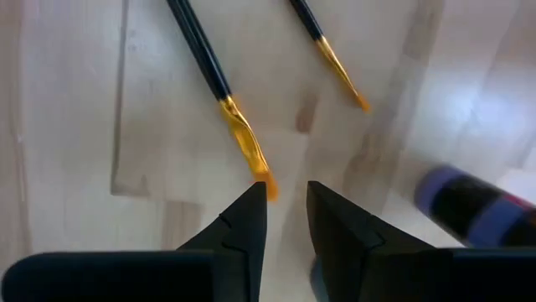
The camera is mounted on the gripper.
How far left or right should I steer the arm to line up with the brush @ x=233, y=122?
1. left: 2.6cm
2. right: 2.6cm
1
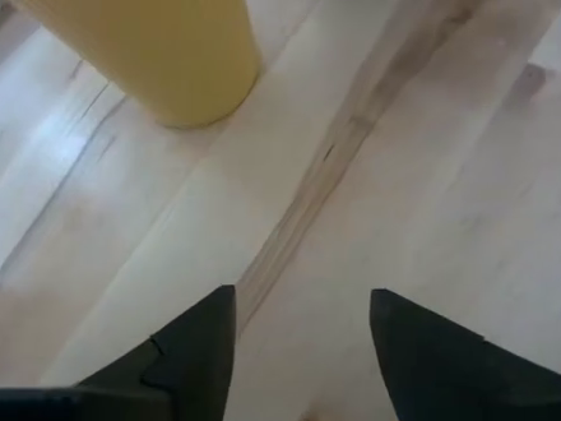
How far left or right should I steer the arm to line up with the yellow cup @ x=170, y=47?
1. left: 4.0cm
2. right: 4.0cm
1
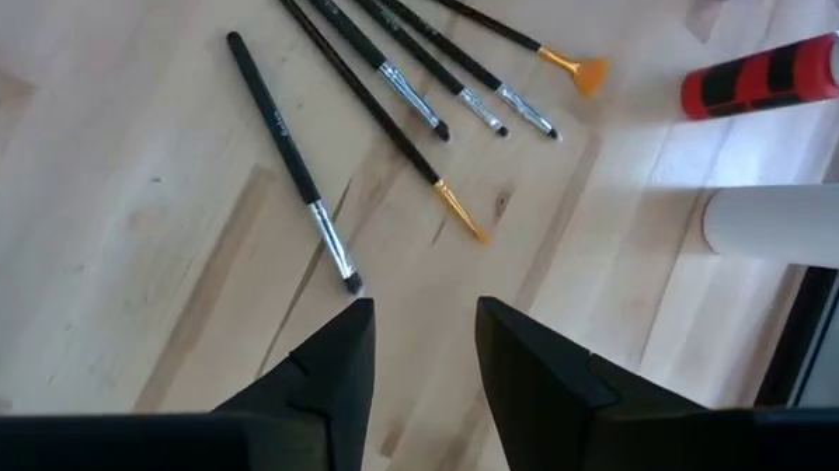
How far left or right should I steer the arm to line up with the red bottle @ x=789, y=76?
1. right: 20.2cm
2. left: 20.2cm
1
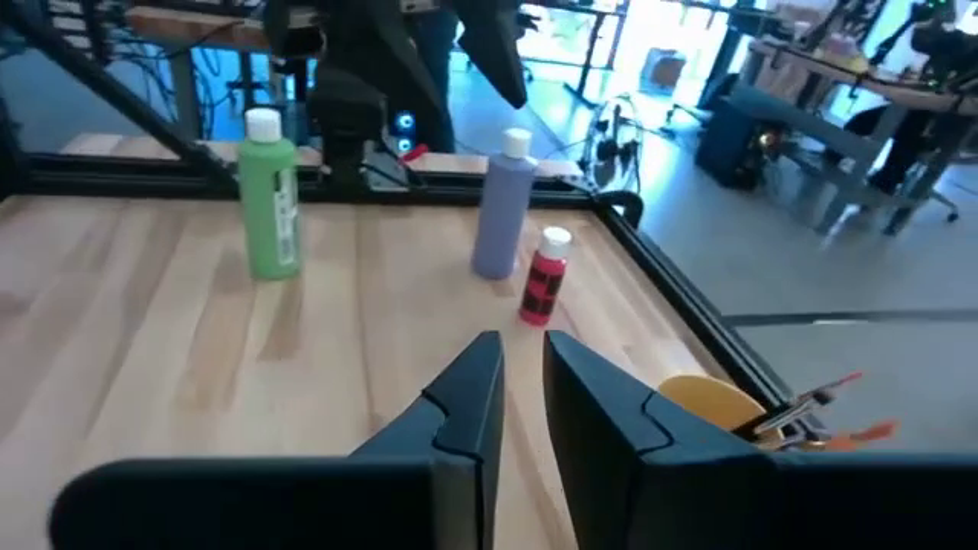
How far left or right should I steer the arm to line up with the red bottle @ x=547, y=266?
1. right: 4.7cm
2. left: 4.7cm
1
